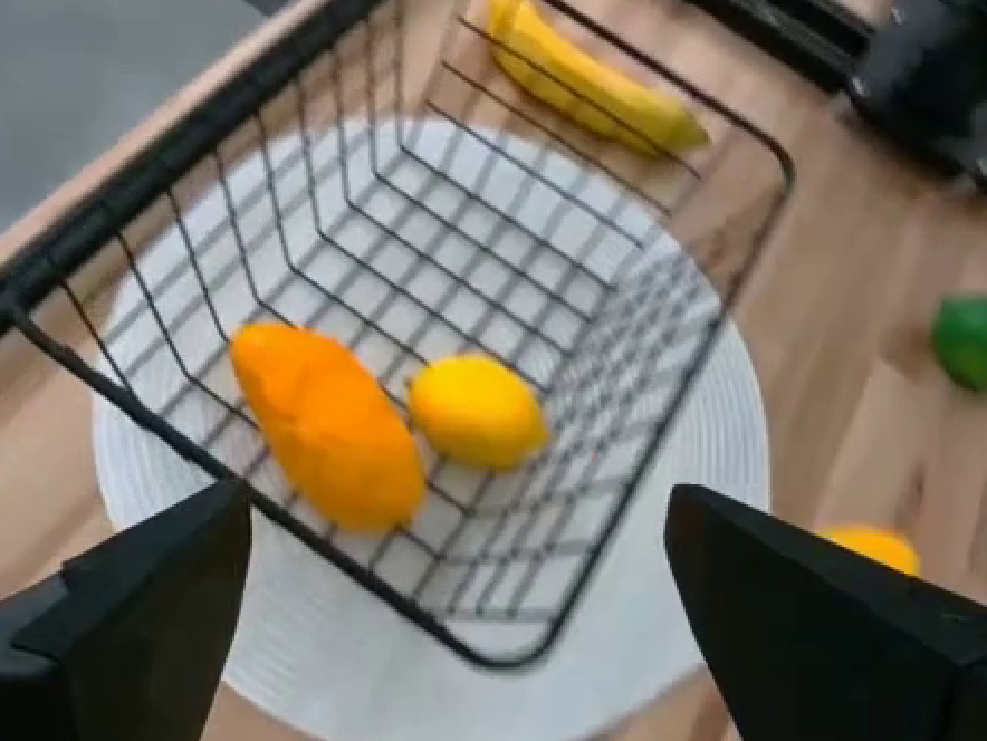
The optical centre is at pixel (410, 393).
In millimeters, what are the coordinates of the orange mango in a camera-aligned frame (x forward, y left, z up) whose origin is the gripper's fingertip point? 208, 44, 7
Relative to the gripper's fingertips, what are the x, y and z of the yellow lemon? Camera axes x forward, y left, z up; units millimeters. 231, -22, 11
